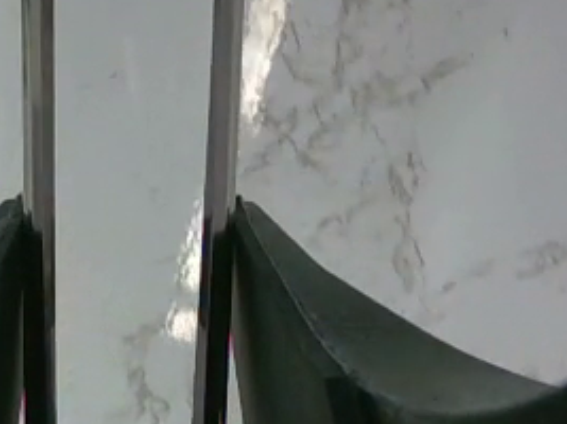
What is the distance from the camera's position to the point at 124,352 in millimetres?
320

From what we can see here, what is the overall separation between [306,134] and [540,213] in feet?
0.293

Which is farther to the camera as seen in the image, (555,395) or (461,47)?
(461,47)

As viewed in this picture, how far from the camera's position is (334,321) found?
96 millimetres

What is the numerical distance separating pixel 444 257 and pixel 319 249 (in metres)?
0.045

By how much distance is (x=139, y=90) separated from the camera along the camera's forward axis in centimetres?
27.5

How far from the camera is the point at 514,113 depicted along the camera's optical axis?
29.7 cm

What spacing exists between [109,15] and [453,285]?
16.0 centimetres

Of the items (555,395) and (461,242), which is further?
(461,242)

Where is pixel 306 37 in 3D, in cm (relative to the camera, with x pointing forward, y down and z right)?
(27.5, -5.8, 0.8)

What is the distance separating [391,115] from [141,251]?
0.100 metres

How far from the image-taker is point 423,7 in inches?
10.87

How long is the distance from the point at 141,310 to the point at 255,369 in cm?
20.0

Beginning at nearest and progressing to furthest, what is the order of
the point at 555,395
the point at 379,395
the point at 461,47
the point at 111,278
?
the point at 555,395, the point at 379,395, the point at 461,47, the point at 111,278

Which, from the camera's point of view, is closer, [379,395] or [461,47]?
[379,395]

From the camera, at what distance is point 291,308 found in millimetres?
99

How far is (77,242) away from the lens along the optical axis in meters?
0.297

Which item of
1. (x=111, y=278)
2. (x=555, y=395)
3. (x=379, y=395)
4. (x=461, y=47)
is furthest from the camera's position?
(x=111, y=278)

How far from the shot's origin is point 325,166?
0.296 meters

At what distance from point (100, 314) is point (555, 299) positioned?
0.550 ft

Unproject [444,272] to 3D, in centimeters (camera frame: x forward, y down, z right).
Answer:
(32.1, 2.1, 5.7)

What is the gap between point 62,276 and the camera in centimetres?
30.2

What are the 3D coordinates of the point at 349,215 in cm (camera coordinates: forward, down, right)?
(30.6, 0.0, 2.2)
